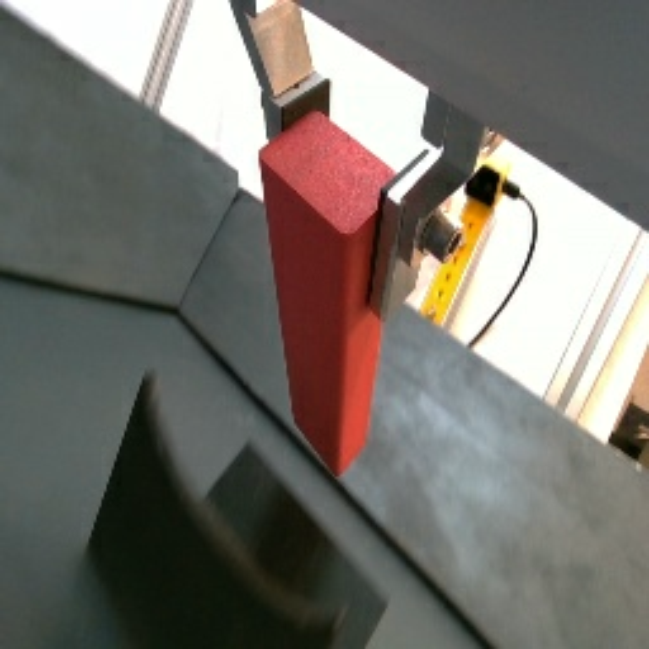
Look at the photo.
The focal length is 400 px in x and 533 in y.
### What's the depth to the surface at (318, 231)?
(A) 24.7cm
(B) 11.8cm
(B)

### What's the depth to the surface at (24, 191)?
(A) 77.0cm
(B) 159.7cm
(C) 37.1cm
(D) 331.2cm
(C)

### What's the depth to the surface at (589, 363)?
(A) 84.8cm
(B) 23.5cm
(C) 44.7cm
(C)

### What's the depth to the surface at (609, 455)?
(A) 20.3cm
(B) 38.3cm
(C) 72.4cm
(B)

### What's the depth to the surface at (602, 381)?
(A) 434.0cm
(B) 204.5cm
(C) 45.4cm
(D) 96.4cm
(C)

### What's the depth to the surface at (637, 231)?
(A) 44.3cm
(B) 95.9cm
(A)

